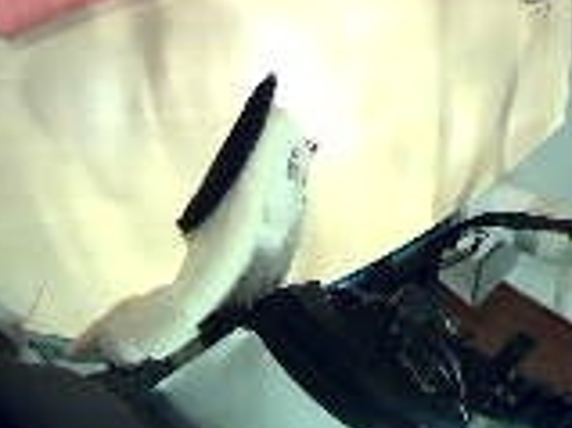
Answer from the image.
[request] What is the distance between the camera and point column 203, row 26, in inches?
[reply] 6.3 inches
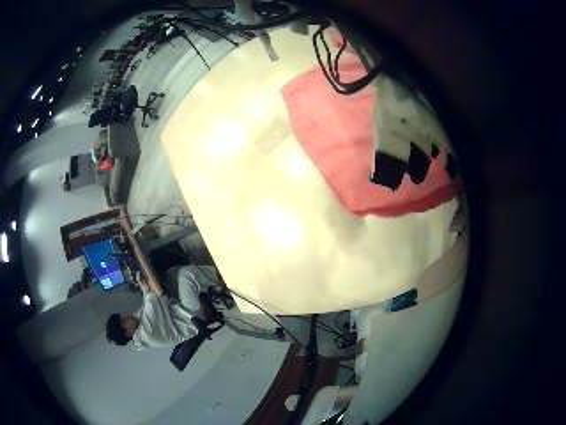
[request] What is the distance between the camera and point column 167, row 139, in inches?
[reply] 15.7 inches
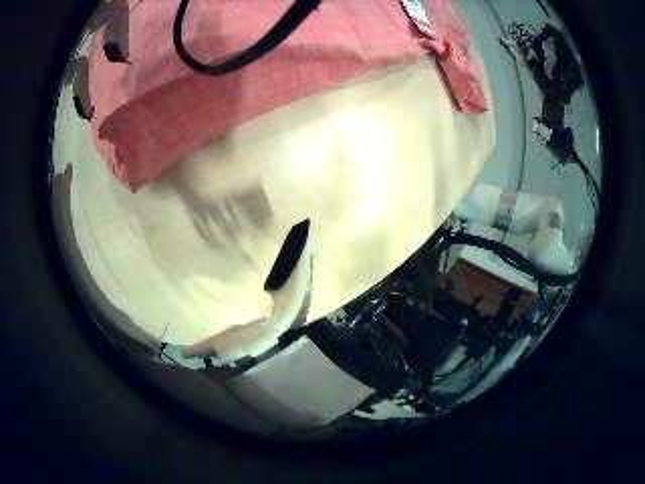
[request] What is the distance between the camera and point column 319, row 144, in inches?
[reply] 4.3 inches
